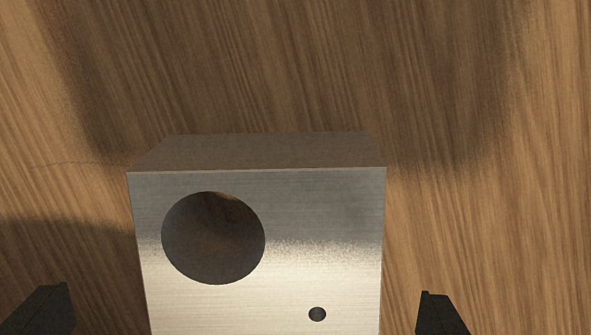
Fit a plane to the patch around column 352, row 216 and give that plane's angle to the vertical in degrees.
90
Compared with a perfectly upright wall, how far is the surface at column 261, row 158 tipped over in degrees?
0
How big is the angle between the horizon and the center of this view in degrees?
71
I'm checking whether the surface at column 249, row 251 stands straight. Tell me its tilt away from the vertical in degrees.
0
